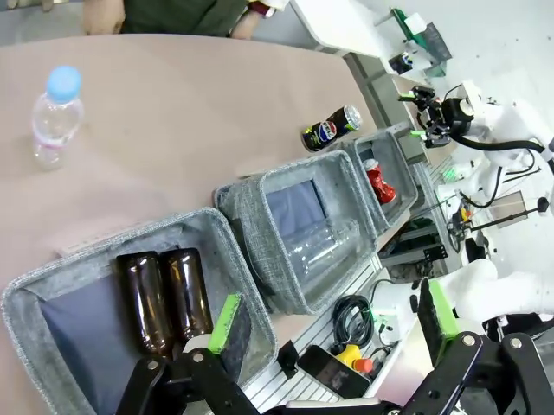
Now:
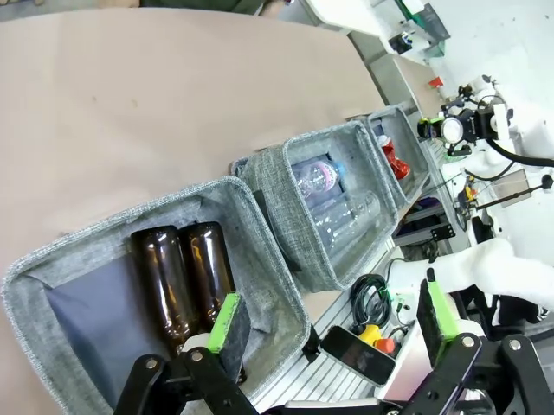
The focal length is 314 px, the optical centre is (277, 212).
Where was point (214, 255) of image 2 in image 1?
[190, 279]
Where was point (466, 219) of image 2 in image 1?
[459, 240]
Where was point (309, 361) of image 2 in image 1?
[287, 377]
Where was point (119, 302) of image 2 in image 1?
[105, 316]
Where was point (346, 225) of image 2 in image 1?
[327, 249]
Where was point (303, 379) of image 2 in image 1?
[281, 393]
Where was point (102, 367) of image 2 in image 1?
[87, 372]
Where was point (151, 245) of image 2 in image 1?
[133, 268]
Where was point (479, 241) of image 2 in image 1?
[469, 263]
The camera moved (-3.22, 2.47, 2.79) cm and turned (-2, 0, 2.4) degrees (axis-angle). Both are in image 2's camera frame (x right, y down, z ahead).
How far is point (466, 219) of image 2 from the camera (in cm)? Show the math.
Match in image 1: (459, 240)
Lens distortion: too large to triangulate
Depth ≈ 175.5 cm
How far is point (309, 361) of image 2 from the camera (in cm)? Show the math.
Match in image 1: (287, 377)
Lens distortion: too large to triangulate
Depth ≈ 63.4 cm
